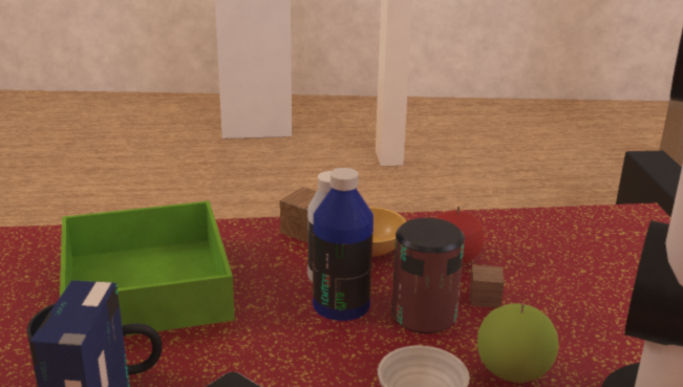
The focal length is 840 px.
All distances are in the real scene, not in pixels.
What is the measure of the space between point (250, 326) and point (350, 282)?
123 mm

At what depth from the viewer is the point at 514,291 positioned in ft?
3.316

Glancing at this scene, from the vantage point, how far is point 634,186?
7.900 ft

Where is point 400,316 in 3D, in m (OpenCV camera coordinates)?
(0.065, 0.136, 0.932)

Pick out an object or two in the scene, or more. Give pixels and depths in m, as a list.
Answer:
- block (486,286): 0.967 m
- bowl (423,378): 0.856 m
- bin (152,260): 1.052 m
- can (427,275): 0.892 m

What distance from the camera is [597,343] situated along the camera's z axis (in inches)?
36.24

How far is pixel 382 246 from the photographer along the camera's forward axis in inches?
41.08

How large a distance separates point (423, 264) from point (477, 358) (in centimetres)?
11.5

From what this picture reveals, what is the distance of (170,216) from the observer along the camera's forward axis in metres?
1.069

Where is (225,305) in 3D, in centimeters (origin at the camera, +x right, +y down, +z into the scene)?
(-12.9, 12.5, 93.4)

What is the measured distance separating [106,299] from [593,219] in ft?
2.382

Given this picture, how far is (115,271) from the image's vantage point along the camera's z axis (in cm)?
102.8

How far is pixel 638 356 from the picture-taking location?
902 mm

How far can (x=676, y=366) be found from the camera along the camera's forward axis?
72.3 cm
